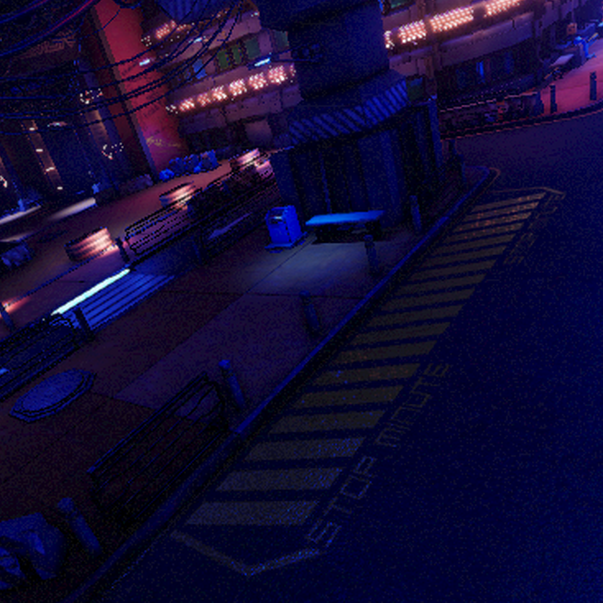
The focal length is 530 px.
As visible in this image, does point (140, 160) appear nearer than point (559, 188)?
No

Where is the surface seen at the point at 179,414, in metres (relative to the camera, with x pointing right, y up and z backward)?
(-2.46, -2.29, -10.14)

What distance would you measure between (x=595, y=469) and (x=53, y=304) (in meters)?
18.0

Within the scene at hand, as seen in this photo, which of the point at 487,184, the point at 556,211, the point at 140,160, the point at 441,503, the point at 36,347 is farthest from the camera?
the point at 140,160

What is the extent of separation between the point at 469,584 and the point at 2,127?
53.5 m

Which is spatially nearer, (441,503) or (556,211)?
(441,503)

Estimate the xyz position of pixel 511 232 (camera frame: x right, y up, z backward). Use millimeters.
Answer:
(5292, 1685, -14378)

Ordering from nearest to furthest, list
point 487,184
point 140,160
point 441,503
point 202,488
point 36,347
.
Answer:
point 441,503 → point 202,488 → point 36,347 → point 487,184 → point 140,160

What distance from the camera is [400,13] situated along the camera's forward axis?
2874 cm

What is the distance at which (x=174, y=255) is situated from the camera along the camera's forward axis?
69.6ft

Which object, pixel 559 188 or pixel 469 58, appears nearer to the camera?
pixel 559 188

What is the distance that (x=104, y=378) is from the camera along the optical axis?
1244cm

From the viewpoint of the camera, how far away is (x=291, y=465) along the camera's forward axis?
27.4 feet

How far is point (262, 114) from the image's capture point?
36.0m

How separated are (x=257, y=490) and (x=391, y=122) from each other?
12.8 meters

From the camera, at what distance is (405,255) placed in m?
14.4

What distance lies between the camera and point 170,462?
828cm

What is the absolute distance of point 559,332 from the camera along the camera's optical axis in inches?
389

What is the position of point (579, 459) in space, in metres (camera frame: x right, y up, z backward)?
(3.61, -2.12, -7.20)

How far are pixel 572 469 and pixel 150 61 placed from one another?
130 feet

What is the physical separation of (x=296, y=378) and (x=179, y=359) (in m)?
3.41

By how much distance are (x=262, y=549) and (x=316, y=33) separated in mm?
14315

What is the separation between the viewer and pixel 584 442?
24.4ft
